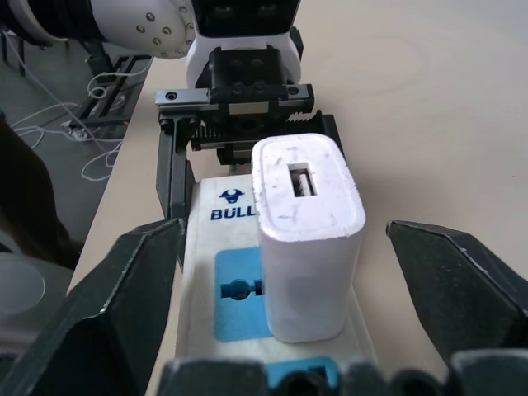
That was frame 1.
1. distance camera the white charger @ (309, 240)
~0.081 m
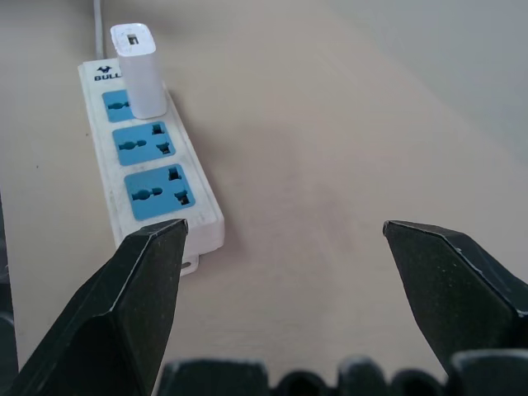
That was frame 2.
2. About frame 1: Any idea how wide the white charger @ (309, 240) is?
~0.026 m
